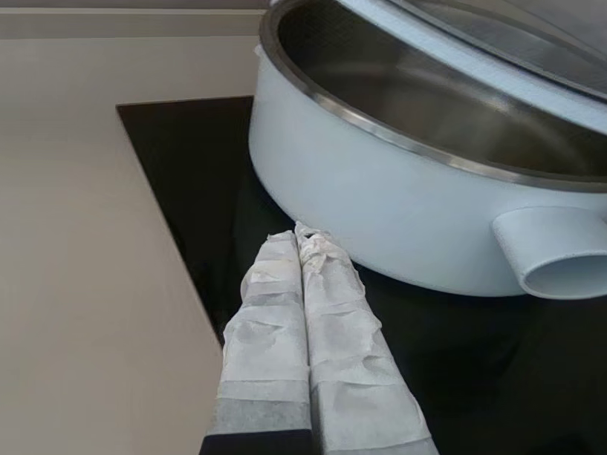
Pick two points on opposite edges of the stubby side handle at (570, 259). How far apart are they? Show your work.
Actual span ≈ 5.4 cm
Endpoints: (570, 208), (570, 299)
Apparent span = 299 − 208 = 91 px
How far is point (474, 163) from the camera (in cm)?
26.7
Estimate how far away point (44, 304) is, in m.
0.30
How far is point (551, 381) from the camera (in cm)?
30.6
